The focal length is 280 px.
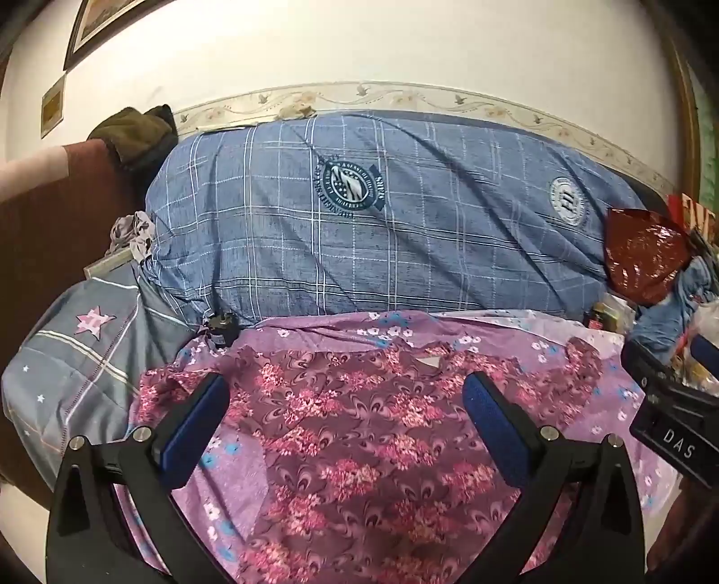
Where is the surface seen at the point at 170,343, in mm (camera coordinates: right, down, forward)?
(-383, 108, 512)

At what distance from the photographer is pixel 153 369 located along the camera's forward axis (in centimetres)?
43.9

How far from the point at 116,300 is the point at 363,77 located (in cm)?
94.9

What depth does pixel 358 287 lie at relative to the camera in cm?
54.2

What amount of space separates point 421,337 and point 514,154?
17.08 inches

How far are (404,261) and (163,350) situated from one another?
0.530m

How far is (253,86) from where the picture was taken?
72.8 centimetres

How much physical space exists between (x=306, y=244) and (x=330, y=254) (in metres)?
0.057

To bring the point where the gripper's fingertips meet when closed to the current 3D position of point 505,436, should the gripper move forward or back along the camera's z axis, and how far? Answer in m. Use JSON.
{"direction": "back", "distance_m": 0.061}

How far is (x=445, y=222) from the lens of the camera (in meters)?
0.483

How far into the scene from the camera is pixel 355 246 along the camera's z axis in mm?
540

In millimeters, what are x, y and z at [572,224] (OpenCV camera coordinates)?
(453, -139, 400)

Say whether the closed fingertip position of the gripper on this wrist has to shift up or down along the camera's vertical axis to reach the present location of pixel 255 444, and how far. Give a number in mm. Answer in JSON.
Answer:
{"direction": "down", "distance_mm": 174}

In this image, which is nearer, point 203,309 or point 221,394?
point 221,394

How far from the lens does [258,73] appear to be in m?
0.706

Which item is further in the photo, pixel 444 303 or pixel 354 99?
pixel 354 99

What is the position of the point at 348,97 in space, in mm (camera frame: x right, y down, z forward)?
(11, -593, 682)

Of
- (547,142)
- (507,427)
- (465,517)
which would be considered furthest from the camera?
(547,142)

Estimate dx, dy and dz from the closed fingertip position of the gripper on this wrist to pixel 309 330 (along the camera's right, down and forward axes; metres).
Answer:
(-0.072, 0.039, 0.420)

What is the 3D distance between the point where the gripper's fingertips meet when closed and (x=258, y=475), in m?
0.271

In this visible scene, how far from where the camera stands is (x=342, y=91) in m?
0.679

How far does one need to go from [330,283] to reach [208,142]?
490 millimetres

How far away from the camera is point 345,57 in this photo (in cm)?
63.1

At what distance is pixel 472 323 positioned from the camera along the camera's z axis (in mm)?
481

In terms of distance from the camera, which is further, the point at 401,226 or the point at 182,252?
the point at 182,252

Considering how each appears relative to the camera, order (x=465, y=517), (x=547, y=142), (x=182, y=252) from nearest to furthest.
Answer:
(x=465, y=517) < (x=547, y=142) < (x=182, y=252)

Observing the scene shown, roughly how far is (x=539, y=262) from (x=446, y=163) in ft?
0.870
